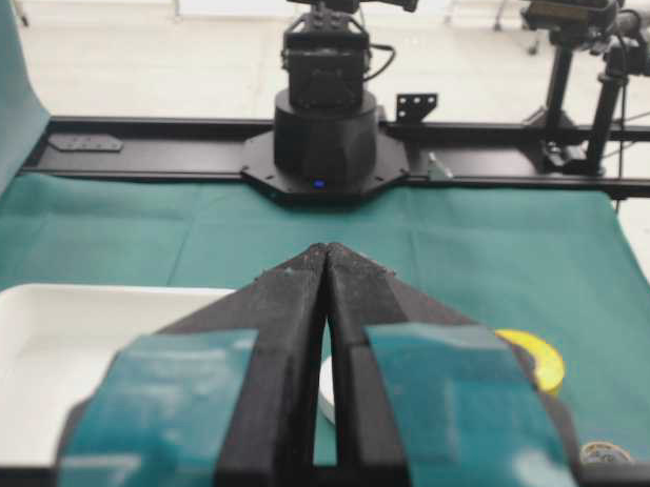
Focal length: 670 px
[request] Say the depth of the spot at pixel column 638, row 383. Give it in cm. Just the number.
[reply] 9.0
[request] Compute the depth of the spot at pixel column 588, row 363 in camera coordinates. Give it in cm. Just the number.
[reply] 10.1
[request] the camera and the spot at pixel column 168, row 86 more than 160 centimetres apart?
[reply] yes
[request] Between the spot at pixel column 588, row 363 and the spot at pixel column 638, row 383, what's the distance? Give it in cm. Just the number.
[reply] 1.1
